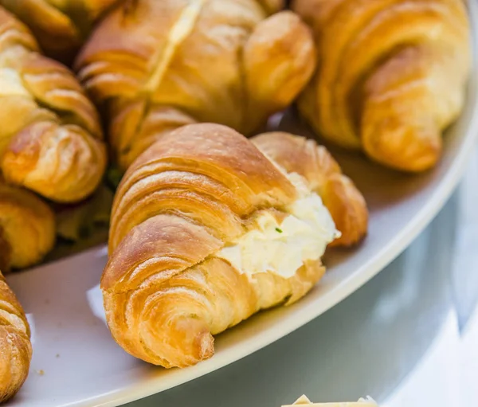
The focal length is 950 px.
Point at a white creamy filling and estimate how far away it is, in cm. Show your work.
Pixel: (284, 239)
Edge pixels: (232, 264), (331, 217)
Size in pixels = sqrt((331 - 232)^2 + (264 - 217)^2) = 110 px
Real size: about 4.1 cm
Distance = focal length * real size / size in pixels = 950 * 4.1 / 110 = 35.4 cm
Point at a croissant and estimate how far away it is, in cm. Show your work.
Pixel: (211, 239)
Edge pixels: (113, 332), (311, 146)
Size in pixels = sqrt((311 - 113)^2 + (332 - 146)^2) = 272 px
Real size: about 10.0 cm
Distance = focal length * real size / size in pixels = 950 * 10.0 / 272 = 34.9 cm
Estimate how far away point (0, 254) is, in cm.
40.0
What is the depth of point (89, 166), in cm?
40.6
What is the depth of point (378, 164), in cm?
45.9
